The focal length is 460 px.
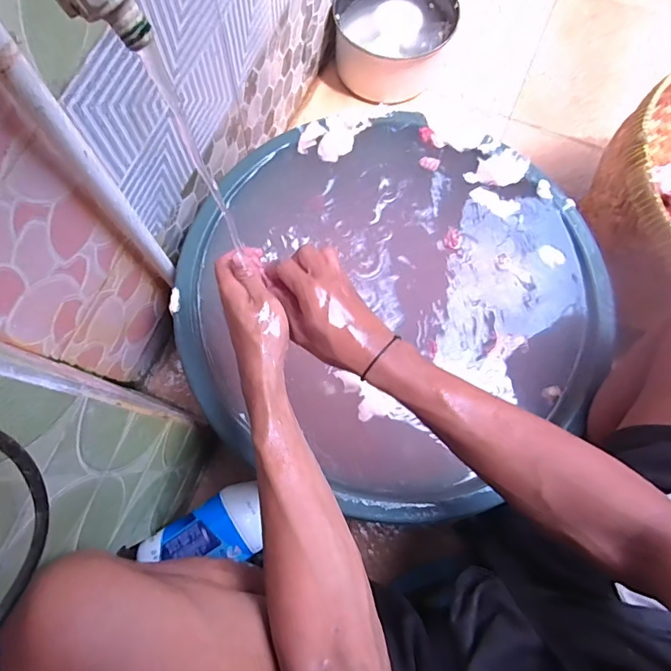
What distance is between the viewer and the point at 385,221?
0.635 m

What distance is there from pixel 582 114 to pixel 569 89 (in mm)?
63

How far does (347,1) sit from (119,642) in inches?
40.24

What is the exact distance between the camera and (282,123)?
871mm

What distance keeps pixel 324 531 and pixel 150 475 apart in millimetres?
227

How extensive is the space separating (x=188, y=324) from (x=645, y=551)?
1.589 feet

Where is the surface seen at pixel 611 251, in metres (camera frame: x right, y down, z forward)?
(0.391, -0.120, 0.705)

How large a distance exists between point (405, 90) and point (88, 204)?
0.688 meters

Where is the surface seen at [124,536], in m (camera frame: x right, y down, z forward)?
(-0.233, 0.222, 0.492)

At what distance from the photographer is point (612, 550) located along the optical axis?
351 millimetres

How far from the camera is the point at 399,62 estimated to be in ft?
2.885

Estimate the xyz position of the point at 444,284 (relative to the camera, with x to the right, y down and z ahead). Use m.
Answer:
(0.141, -0.068, 0.628)

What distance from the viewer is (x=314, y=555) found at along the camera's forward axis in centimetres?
36.3

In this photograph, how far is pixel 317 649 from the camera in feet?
1.092

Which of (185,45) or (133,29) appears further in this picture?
(185,45)

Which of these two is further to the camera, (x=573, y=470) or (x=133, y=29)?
(x=573, y=470)

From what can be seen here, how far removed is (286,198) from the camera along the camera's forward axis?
2.082 feet

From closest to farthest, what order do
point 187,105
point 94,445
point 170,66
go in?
1. point 94,445
2. point 170,66
3. point 187,105

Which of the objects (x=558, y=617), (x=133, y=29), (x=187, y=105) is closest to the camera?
(x=133, y=29)

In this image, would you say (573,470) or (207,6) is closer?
(573,470)

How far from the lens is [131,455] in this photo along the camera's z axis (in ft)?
1.390

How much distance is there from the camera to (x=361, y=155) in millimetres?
655

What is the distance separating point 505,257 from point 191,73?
17.66 inches
